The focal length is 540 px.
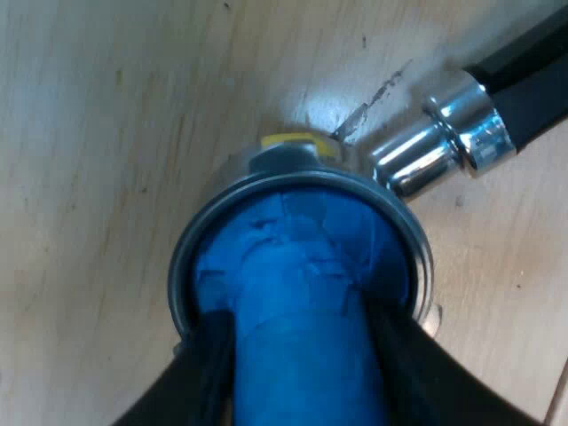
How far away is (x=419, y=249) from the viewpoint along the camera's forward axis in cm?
11.8

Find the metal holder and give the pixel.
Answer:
(185, 266)

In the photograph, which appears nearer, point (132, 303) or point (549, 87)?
point (549, 87)

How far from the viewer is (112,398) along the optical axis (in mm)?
166

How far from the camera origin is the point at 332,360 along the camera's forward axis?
0.289 ft

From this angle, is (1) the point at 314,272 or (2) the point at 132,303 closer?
(1) the point at 314,272

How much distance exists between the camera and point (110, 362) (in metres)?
0.16

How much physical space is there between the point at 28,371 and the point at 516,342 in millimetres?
149

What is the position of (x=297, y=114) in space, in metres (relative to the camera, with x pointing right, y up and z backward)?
(0.002, 0.031, -0.146)

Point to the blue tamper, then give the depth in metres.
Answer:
(306, 285), 0.100 metres

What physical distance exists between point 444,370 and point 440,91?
0.07m

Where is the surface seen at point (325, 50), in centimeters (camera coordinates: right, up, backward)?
(0.9, 4.6, -14.2)

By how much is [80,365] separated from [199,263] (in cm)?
7.0

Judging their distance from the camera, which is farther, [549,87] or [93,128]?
[93,128]

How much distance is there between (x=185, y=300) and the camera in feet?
0.40

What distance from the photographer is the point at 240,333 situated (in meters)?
0.10

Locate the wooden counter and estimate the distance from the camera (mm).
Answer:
[106,132], 144 mm

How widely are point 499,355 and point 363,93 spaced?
92mm

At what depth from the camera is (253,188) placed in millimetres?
113

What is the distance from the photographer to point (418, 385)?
83 millimetres
